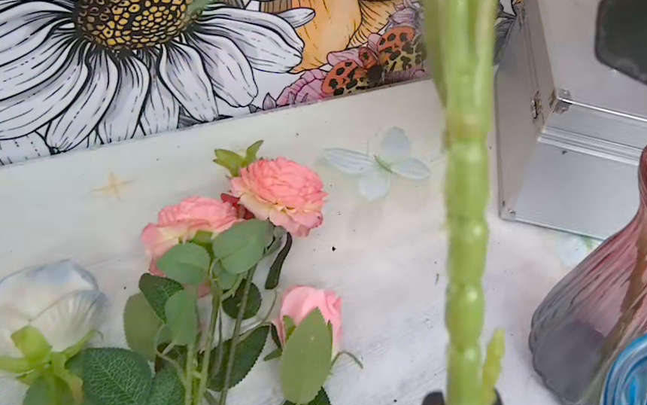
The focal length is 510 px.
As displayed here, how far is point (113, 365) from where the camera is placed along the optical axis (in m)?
0.419

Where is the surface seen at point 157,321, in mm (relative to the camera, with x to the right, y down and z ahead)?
(-115, 80, 445)

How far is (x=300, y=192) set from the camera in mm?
443

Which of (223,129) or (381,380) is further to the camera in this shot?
(223,129)

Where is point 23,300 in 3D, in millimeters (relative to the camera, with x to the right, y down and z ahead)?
(-182, 55, 404)

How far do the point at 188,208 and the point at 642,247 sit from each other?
1.122 ft

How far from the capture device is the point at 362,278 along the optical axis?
0.489 m

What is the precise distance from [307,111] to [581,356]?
0.397 m

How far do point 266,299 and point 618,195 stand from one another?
13.84 inches

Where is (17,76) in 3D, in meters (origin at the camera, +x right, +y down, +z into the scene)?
(-0.245, -0.105, 0.506)

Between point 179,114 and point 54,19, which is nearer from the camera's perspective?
point 54,19

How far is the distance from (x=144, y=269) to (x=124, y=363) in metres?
0.090

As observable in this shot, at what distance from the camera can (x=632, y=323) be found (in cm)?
33.8

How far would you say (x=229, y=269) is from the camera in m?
0.436

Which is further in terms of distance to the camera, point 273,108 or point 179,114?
point 273,108

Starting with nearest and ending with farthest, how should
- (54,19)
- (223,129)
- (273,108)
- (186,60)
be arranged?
1. (54,19)
2. (186,60)
3. (223,129)
4. (273,108)

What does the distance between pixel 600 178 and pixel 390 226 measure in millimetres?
220

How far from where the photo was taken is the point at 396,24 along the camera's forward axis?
24.57 inches

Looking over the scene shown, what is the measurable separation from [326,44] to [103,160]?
0.814 ft

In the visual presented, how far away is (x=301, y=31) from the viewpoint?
22.83 inches

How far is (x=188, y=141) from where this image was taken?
0.587 m

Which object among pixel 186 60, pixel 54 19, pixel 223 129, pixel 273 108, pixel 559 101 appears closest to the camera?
pixel 559 101

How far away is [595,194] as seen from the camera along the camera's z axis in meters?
0.477
